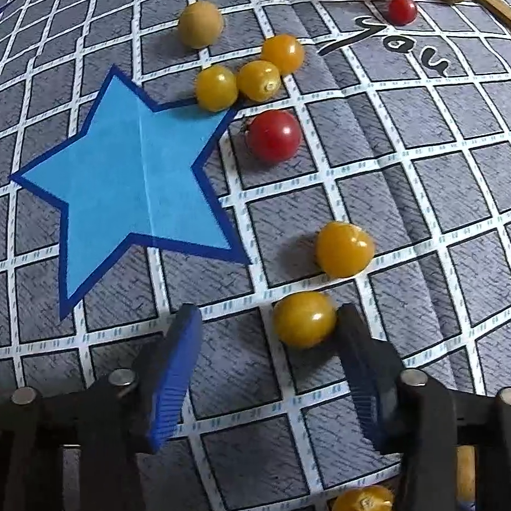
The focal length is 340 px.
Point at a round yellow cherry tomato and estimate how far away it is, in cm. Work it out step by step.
Position in the image: (346, 248)
Edge pixels: (322, 228), (362, 269)
Span in pixels = √((362 - 322)² + (269 - 228)²) = 57 px
Physical span ≈ 2.1 cm
Depth = focal length × physical span / span in pixels = 340 × 2.1 / 57 = 12.5 cm
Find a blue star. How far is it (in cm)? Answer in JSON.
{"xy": [127, 181], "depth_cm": 14.6}
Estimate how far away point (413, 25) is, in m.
0.187
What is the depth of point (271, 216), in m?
0.140
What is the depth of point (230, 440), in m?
0.109
